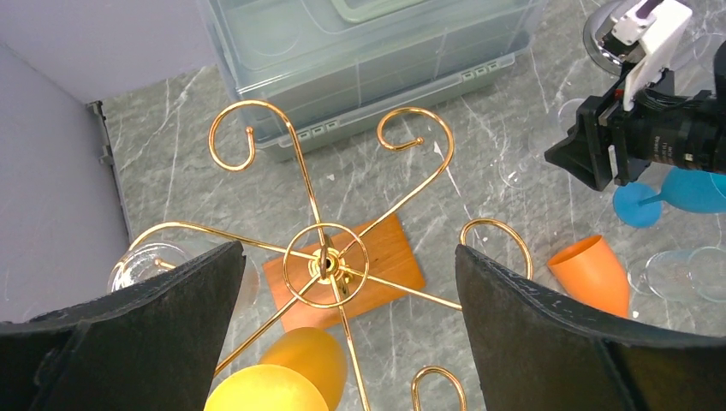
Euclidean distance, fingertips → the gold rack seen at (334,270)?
Approximately 10.1 cm.
